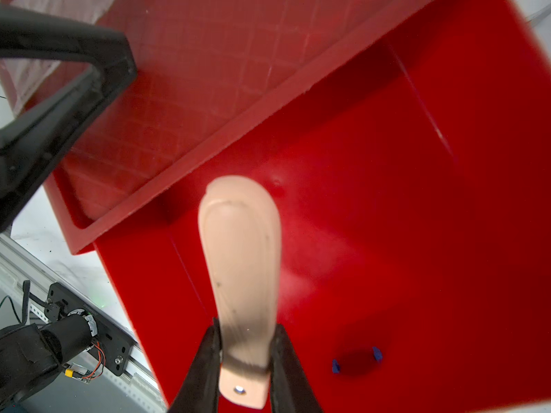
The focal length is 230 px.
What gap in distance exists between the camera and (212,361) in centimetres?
7.3

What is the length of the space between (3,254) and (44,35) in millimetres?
622

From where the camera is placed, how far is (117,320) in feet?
1.202

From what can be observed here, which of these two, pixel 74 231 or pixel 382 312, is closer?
pixel 74 231

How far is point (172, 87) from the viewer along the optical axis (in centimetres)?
8.8

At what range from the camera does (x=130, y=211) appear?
3.61 inches

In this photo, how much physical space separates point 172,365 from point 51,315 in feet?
1.479

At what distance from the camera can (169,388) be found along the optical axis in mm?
114

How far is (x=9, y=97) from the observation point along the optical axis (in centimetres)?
9.8

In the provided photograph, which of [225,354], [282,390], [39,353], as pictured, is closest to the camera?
[282,390]

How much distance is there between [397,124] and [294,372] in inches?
4.78

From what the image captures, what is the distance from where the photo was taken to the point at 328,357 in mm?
130

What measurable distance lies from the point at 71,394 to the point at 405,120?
65.4 cm

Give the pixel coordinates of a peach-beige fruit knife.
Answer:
(238, 257)

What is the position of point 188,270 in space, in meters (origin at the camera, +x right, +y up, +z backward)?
(-0.064, -0.044, -0.162)

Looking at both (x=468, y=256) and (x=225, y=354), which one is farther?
(x=468, y=256)

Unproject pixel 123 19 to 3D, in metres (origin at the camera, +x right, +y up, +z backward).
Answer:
(-0.063, 0.072, -0.088)

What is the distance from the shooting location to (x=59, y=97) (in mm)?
79
